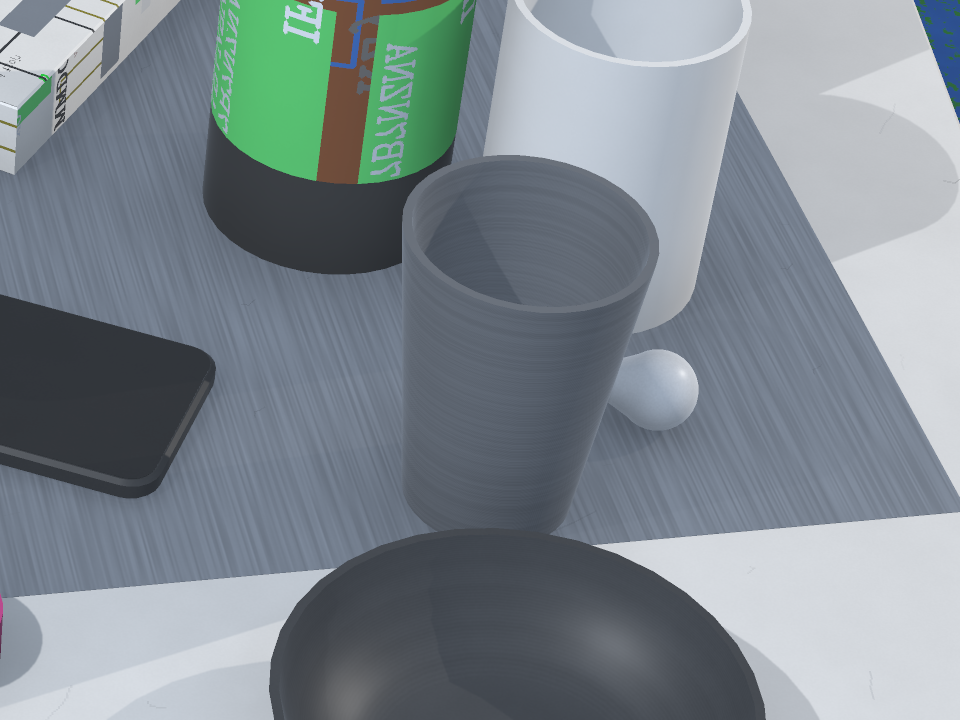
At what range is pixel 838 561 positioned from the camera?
1.115 meters

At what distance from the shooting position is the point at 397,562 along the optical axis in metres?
1.041

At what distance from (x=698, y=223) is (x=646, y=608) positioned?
18.7 centimetres

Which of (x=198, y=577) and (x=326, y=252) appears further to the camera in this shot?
(x=326, y=252)

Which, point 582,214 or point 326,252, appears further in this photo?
point 326,252

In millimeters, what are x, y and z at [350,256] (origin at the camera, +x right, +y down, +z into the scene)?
(-46, -36, 1195)

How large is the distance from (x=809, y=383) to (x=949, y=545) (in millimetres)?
88

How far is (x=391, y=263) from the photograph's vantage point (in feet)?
3.955

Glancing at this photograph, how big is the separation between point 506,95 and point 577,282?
0.299ft

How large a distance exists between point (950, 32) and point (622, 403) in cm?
205.7

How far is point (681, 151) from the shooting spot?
1148mm

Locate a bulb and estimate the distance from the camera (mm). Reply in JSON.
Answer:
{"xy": [655, 389], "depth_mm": 1136}

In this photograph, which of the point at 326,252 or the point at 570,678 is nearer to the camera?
the point at 570,678

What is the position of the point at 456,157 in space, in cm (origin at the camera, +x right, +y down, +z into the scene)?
(-0.9, -7.5, 126.3)

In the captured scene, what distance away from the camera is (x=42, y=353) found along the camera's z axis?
3.713 ft

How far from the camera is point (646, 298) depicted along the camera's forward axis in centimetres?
118.6

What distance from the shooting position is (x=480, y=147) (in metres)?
1.270

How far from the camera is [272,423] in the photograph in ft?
3.713
